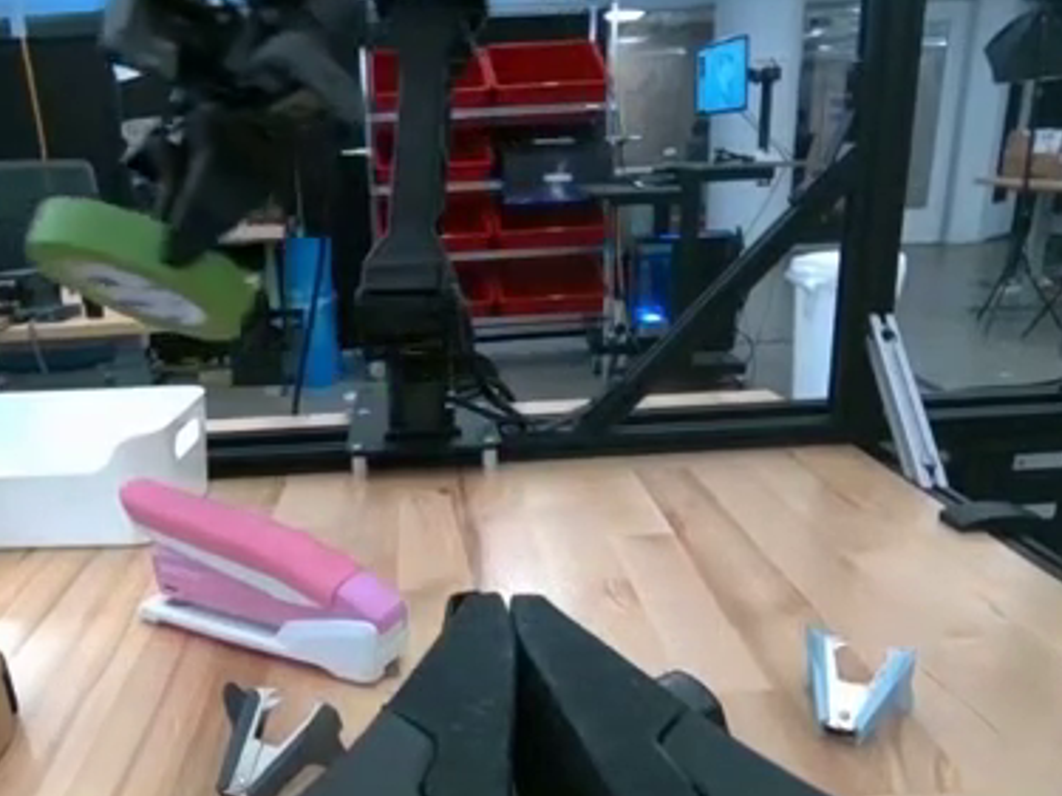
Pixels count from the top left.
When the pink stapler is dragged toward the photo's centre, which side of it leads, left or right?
Right.

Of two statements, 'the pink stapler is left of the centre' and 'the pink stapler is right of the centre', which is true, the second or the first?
The first.

